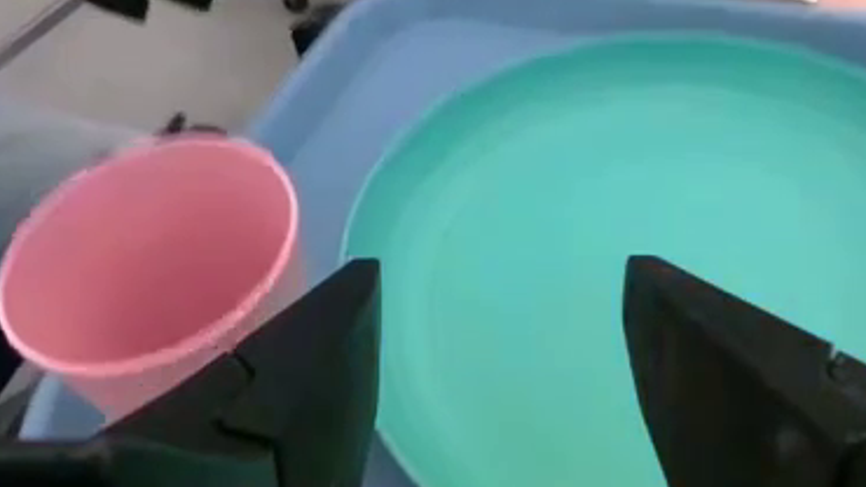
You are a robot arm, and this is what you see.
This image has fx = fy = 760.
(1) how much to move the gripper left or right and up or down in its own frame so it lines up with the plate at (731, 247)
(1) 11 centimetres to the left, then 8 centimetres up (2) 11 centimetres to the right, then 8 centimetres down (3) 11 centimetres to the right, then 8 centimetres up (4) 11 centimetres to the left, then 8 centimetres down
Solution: (2)
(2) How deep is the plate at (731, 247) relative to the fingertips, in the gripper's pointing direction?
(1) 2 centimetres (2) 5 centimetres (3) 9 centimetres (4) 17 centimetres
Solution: (4)
